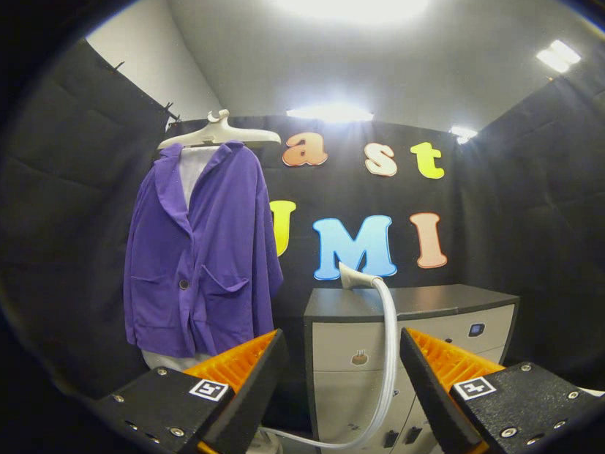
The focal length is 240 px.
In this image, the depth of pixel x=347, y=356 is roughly 0.414 m.
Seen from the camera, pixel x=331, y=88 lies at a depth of 2.465 m.
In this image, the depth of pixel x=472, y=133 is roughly 0.980 m.
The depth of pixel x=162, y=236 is 0.489 m.
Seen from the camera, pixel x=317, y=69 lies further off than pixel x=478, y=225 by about 1.284 m.
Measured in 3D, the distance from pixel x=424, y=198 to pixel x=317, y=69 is 2.256 m.
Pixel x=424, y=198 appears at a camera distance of 1.031 m.
